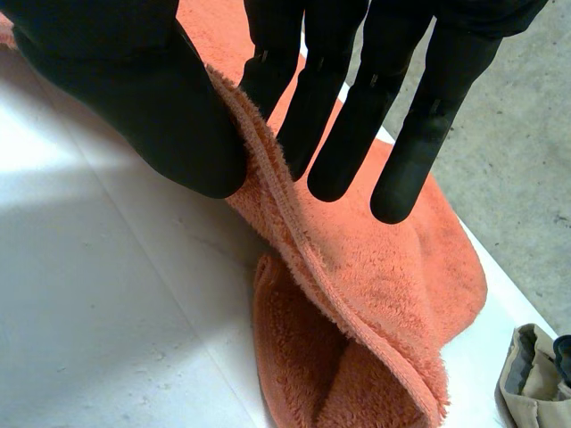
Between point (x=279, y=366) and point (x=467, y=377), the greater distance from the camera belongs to point (x=467, y=377).
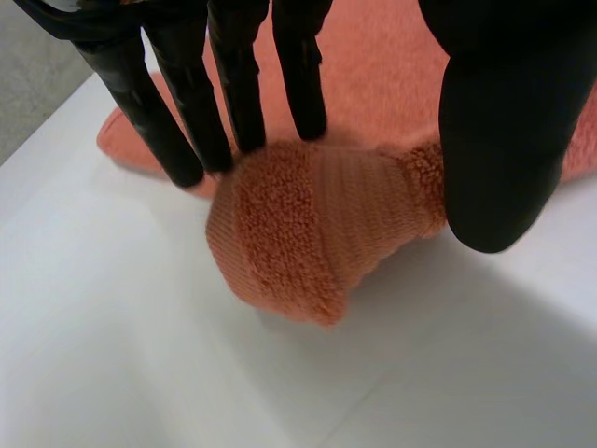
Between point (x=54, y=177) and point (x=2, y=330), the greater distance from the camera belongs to point (x=54, y=177).
